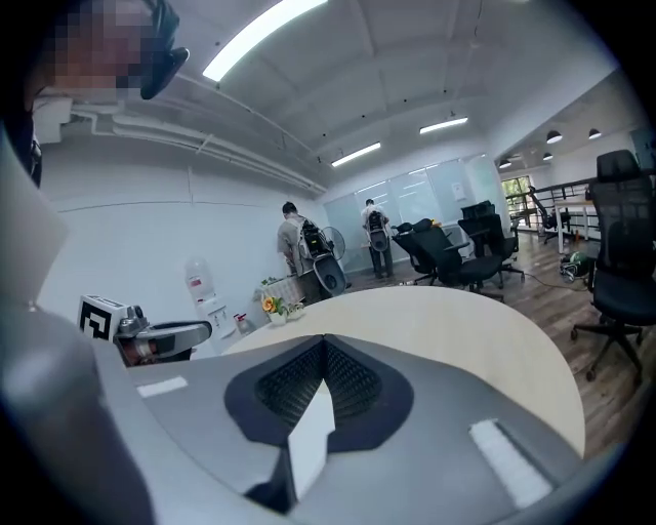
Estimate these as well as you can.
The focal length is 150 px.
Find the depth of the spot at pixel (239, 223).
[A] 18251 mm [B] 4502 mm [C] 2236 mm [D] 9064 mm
C
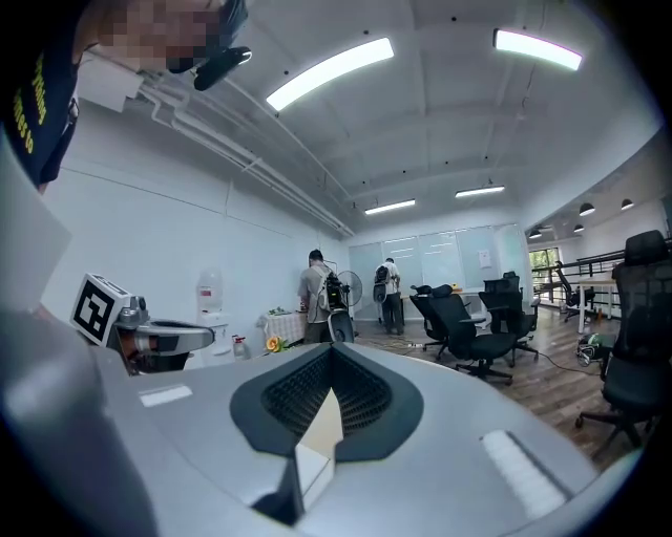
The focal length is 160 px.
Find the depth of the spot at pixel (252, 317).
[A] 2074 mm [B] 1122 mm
A
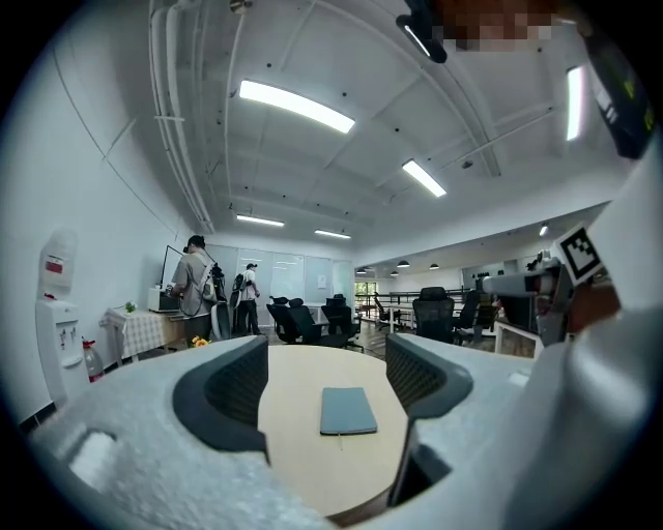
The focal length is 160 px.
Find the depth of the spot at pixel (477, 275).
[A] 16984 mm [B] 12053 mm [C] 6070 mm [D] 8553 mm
C
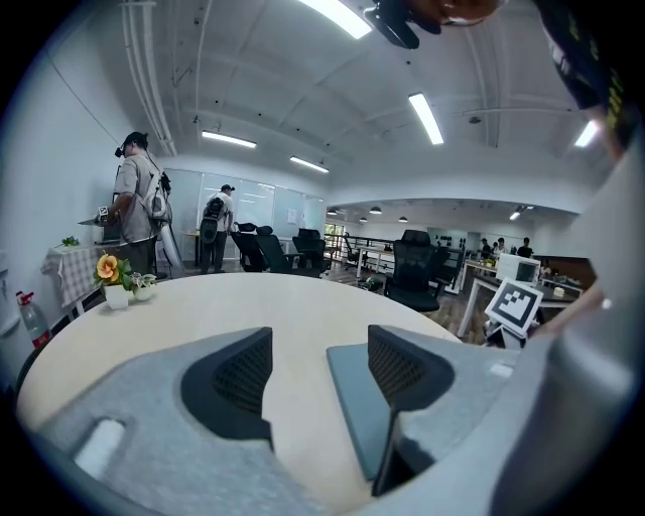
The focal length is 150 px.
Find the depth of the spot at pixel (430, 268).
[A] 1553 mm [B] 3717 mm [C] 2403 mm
A
